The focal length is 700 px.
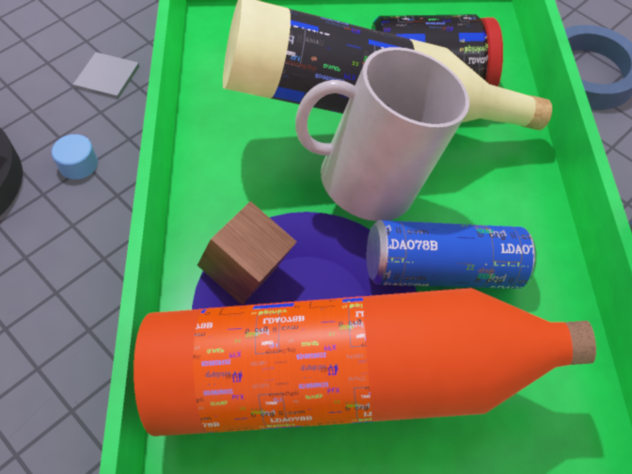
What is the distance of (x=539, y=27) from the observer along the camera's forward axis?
2.366 ft

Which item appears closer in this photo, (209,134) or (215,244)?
(215,244)

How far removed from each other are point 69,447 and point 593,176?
48.4 cm

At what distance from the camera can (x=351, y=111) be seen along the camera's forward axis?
1.755 feet

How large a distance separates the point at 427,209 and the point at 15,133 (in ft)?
1.366

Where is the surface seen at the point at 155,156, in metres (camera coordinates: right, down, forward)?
(-0.140, -0.070, 0.609)

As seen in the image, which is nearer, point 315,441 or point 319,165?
point 315,441

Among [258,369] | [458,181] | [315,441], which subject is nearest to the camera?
[258,369]

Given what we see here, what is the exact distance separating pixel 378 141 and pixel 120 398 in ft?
0.851

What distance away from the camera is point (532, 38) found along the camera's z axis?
2.435ft

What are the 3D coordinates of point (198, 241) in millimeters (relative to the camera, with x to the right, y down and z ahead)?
(-106, 4, 633)

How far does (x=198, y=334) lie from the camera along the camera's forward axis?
1.550 ft

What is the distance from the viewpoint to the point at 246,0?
563 millimetres

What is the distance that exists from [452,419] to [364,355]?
0.136 meters

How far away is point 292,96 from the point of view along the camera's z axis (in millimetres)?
584

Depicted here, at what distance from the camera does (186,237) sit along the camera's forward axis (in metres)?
0.635

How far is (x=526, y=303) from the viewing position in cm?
59.9
